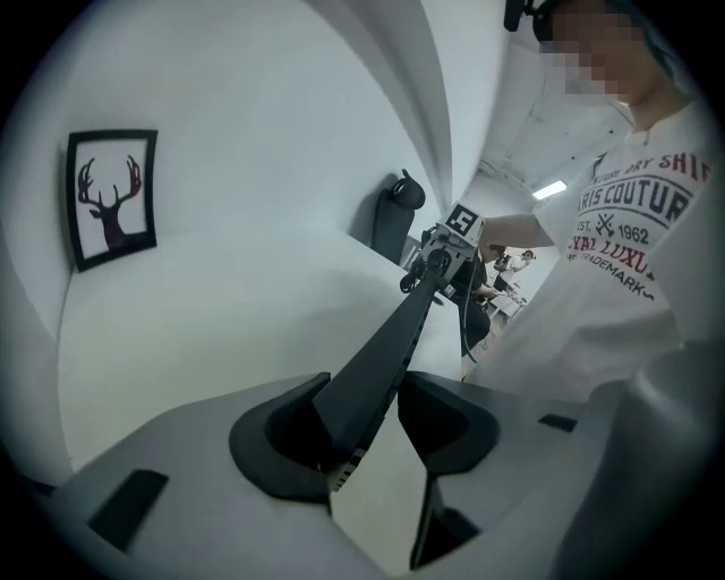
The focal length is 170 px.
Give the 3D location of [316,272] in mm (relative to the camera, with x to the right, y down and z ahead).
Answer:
(-100, -36, 354)

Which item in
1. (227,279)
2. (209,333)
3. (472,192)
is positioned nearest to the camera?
(209,333)

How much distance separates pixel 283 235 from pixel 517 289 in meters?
5.028

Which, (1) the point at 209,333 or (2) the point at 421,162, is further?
(2) the point at 421,162

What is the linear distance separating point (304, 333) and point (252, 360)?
0.076 metres

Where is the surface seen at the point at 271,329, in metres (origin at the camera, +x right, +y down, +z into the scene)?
(-0.117, 0.050, 0.199)

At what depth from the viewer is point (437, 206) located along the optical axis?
2.374 m

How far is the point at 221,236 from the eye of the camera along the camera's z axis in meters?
0.302

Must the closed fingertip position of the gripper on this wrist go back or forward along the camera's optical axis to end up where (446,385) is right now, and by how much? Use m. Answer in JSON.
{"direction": "back", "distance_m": 0.032}

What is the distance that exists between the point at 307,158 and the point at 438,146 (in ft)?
3.404

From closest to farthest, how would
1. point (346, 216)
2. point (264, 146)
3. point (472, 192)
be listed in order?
point (264, 146) → point (346, 216) → point (472, 192)

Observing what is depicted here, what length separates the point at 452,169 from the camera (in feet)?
3.880

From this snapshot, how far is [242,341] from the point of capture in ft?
0.545

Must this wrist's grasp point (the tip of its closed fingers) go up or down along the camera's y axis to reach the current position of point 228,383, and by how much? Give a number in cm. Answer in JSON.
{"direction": "down", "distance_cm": 3.5}

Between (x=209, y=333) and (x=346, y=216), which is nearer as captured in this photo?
(x=209, y=333)

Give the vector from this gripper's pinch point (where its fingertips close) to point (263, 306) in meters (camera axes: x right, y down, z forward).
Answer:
(-0.149, -0.029, 0.111)

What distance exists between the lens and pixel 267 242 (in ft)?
1.194

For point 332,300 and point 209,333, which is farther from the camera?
point 332,300

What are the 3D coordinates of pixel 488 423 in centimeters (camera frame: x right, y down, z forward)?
(4.9, 5.2, 4.8)

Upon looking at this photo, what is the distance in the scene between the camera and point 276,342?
18.7 cm

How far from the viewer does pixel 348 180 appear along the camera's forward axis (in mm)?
600

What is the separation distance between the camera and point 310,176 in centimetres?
45.2

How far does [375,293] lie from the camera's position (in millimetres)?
391

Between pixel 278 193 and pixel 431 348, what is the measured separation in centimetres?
53.0

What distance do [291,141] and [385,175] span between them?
1.891 ft

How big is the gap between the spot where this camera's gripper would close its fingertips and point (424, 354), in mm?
212

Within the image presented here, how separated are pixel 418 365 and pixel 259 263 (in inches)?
13.15
